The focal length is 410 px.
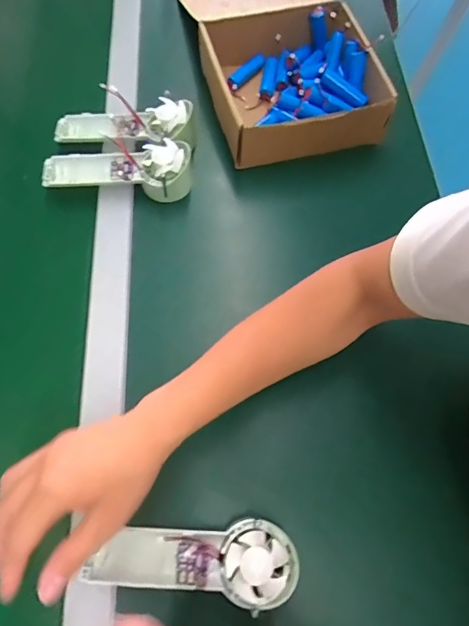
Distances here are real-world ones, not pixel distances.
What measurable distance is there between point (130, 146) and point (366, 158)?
31.7 centimetres

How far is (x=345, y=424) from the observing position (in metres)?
0.43

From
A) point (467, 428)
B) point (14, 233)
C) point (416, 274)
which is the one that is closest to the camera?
point (416, 274)

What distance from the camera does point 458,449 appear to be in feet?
1.31

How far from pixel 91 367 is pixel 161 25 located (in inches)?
23.63

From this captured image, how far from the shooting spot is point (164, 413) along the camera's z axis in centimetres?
31.9

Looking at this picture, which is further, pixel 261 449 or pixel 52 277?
pixel 52 277

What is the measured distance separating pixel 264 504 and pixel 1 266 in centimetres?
42.2

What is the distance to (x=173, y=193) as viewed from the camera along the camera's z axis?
504 millimetres

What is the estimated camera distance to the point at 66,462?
29.4 cm

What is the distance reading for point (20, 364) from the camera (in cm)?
53.9

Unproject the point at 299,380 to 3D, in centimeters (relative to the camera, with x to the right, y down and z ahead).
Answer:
(6.8, 7.1, 42.5)

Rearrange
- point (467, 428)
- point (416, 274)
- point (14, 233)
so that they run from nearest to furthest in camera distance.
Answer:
1. point (416, 274)
2. point (467, 428)
3. point (14, 233)

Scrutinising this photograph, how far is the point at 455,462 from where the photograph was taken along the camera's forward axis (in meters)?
0.40

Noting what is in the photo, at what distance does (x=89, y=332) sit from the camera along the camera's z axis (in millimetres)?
438

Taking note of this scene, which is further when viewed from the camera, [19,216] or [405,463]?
[19,216]

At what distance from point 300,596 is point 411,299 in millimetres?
306

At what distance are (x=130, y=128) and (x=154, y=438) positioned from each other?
0.40 metres

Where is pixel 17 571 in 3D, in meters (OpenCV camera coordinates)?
(-0.155, 0.184, 0.291)

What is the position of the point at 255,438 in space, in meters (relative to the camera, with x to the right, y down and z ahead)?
(0.022, 0.135, 0.441)

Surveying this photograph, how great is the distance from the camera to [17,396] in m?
0.54

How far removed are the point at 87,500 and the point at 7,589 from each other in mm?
81
